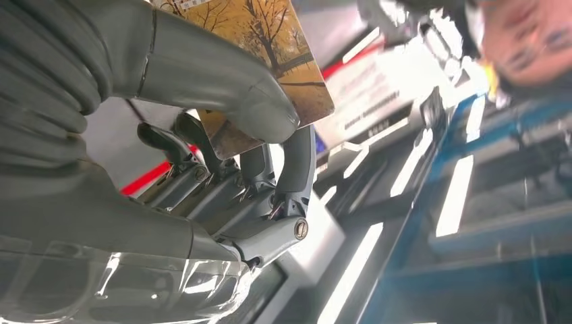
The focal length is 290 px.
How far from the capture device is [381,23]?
3173mm
